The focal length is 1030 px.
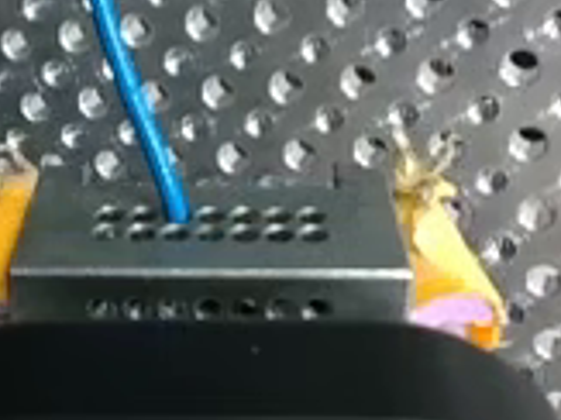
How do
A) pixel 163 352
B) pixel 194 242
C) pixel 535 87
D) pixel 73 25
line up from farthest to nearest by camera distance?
pixel 73 25
pixel 535 87
pixel 194 242
pixel 163 352

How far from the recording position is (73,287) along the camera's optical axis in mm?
105

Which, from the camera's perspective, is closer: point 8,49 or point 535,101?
point 535,101

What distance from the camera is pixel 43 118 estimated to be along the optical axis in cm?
30.5

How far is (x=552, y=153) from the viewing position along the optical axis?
0.261 metres

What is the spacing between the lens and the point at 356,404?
81 millimetres

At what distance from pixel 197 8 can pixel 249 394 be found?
202mm

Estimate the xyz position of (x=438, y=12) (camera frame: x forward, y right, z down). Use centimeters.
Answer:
(25.2, 3.8, -4.8)

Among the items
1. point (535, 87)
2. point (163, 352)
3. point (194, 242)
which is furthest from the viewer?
point (535, 87)

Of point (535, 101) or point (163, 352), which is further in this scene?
point (535, 101)

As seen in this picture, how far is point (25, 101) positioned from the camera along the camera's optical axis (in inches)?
11.99

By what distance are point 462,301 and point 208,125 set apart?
0.590 feet

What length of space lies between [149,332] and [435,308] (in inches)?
1.60

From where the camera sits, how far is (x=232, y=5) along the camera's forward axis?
0.267 metres

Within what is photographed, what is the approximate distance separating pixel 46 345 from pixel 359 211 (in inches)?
1.70

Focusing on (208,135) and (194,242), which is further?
(208,135)

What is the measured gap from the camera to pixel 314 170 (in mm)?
285

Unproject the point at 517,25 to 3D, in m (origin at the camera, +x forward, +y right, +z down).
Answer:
(0.247, 0.056, -0.044)

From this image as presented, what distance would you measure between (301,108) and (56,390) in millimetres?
201

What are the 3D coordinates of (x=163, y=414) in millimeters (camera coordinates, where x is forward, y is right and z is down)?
(79, -9, 16)

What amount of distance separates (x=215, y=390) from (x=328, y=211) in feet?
0.126

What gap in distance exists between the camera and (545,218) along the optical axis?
0.271 metres

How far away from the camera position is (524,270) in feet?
0.918
